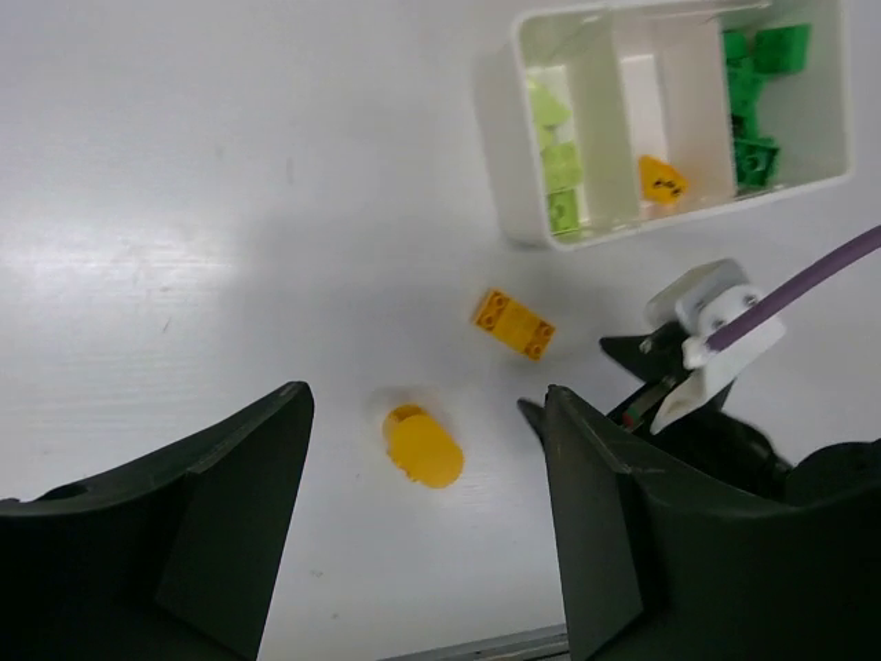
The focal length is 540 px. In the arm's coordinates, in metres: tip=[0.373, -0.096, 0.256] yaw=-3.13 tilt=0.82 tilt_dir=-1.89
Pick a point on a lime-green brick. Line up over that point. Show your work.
Lime-green brick: at (560, 203)
Where the gripper would land: (318, 320)
Offset right in the image: about 0.180 m
Offset up in the image: about 0.087 m
Image right, in the arm's axes = (cos(yaw), sin(yaw)) = (cos(-3.13), sin(-3.13)) = (-1.000, -0.012)
Image up, in the arm's axes = (-sin(yaw), cos(yaw)) = (0.012, -1.000)
Move = offset right * image right + offset up * image up = 0.180 * (-1.000, -0.012) + 0.087 * (0.012, -1.000) = (-0.179, -0.089) m
Goal = tip + move = (0.373, -0.096) + (-0.179, -0.089) = (0.194, -0.185) m
Length of the move = sqrt((-0.179)^2 + (-0.089)^2) = 0.200 m
Lined up before moving (within 0.02 m)? 0.200 >= 0.02, so no
